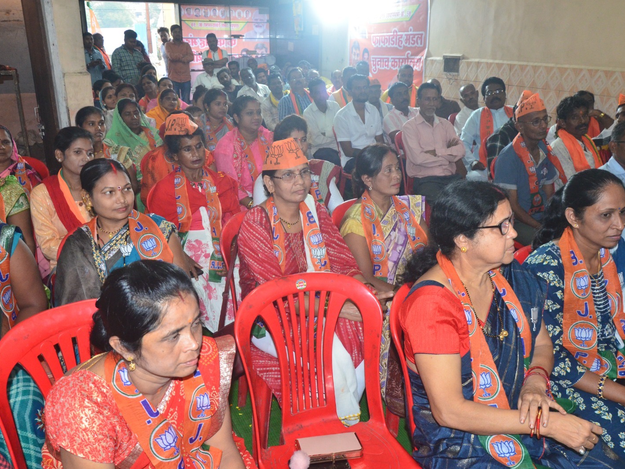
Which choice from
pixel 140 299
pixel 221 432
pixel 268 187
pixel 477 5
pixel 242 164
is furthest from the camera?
pixel 477 5

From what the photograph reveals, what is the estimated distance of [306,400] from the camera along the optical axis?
2.04 m

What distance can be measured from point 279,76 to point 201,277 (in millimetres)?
6176

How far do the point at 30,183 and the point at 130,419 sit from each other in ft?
10.0

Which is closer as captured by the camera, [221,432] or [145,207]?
[221,432]

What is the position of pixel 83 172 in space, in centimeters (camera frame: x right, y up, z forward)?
(-109, 30, 247)

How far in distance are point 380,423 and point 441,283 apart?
63cm

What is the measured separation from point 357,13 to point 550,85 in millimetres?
6173

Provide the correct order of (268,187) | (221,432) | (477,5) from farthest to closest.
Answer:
(477,5), (268,187), (221,432)

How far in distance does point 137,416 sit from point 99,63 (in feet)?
28.7

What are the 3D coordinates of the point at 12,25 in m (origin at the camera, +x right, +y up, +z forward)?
(-3.75, 2.60, 6.49)

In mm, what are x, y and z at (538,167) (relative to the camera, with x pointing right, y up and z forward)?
(1687, 502, 3847)

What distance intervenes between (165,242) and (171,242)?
0.05 metres

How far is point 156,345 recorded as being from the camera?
1305 millimetres

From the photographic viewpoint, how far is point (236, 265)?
2935 millimetres

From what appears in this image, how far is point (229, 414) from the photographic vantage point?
5.24 feet

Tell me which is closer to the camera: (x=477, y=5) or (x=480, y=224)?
(x=480, y=224)

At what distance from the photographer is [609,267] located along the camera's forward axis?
2.32 meters

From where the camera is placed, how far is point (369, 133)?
5.83 meters

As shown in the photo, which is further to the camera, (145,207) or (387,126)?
(387,126)

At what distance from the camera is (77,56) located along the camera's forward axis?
529 centimetres

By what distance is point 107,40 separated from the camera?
1355cm

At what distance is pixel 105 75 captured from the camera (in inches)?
305
